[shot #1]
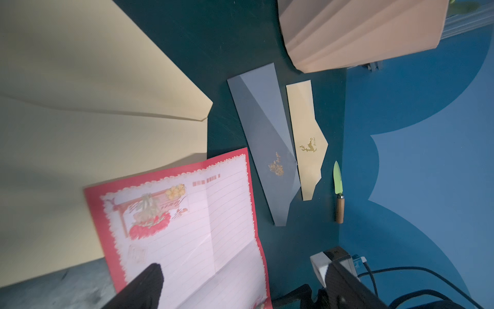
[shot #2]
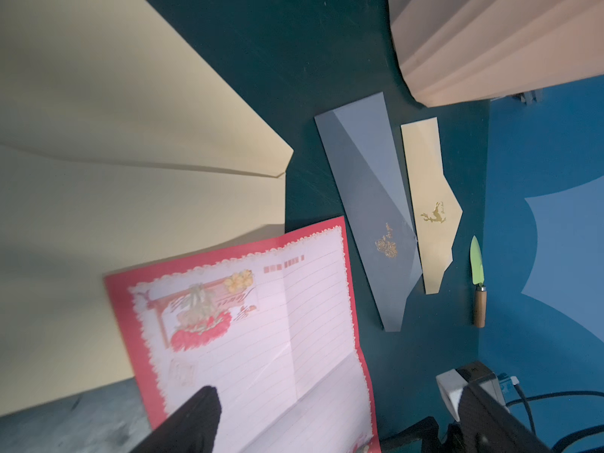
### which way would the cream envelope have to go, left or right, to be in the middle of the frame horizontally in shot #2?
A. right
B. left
A

